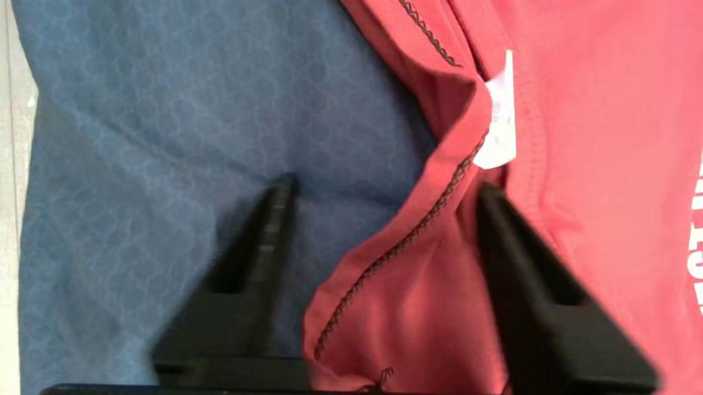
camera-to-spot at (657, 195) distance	15.2 centimeters
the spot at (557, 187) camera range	14.6 centimeters
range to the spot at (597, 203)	15.0 centimeters
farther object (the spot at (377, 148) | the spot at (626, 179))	the spot at (626, 179)
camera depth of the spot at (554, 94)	14.4 centimeters
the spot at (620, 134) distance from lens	14.6 centimeters
